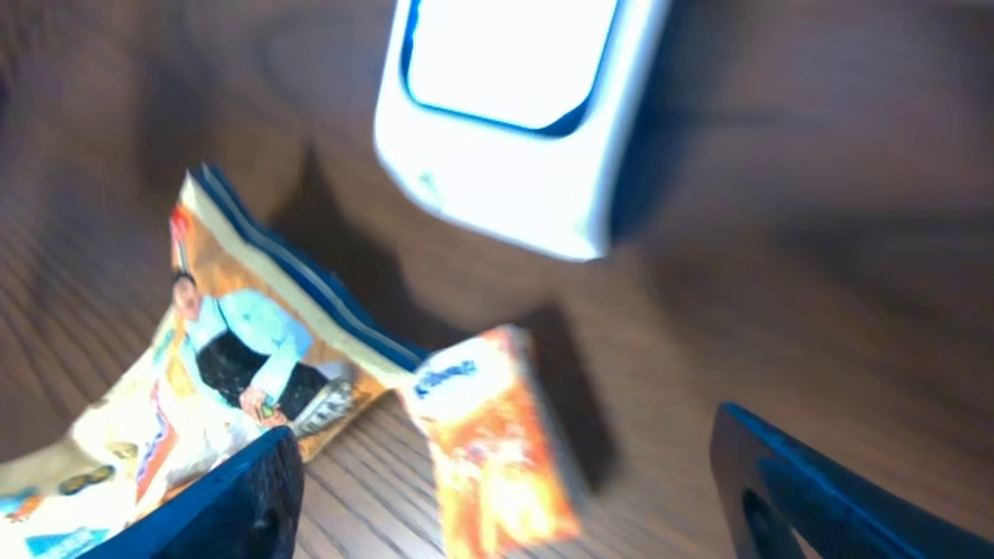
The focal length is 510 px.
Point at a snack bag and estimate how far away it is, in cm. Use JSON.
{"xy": [505, 466], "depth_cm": 16.8}
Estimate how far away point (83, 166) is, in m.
0.32
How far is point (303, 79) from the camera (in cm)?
27.6
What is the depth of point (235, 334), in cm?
18.5
